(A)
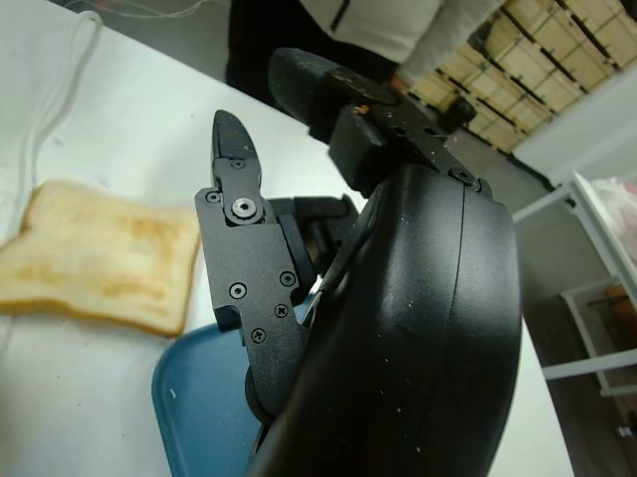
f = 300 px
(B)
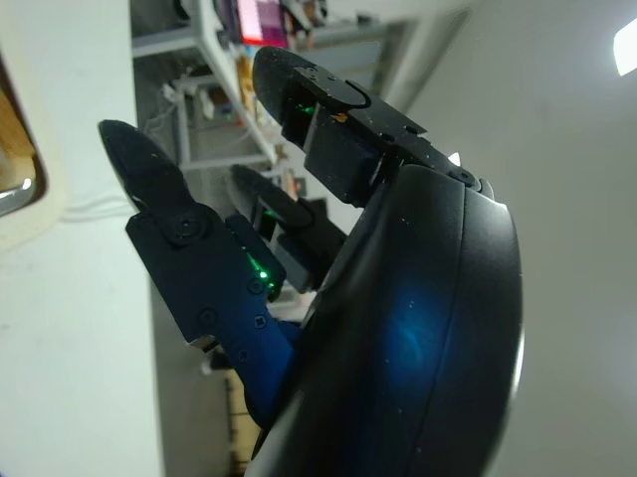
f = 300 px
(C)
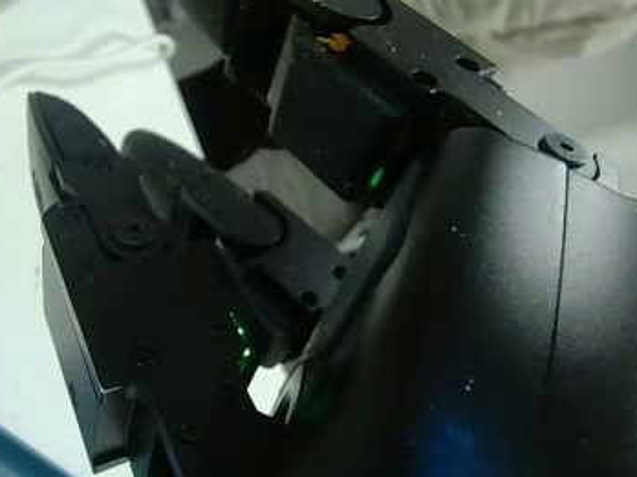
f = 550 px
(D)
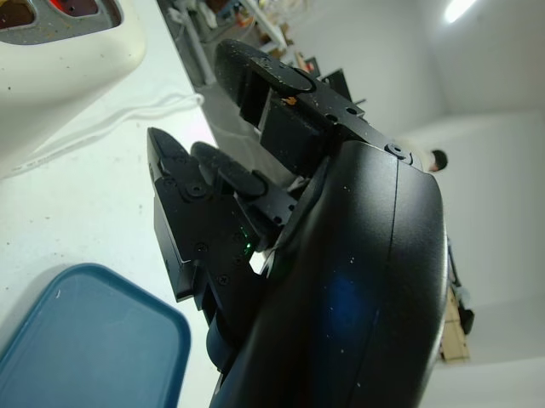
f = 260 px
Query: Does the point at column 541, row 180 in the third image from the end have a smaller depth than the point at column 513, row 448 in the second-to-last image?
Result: no
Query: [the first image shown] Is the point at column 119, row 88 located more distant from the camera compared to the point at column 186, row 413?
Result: yes
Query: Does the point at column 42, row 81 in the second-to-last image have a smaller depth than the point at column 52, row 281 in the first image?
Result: no
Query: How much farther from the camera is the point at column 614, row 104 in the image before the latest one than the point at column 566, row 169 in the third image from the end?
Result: 1.821 metres
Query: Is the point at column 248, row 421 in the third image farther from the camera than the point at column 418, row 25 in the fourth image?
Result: no
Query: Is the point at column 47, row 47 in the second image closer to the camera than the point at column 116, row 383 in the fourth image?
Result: no
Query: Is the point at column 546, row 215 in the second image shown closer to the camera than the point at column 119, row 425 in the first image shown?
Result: no
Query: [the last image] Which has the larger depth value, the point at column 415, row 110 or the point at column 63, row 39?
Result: the point at column 415, row 110
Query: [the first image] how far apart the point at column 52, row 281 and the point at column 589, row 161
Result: approximately 4.785 metres
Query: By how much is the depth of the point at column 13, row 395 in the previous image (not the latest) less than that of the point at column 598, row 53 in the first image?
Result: 2.488 metres
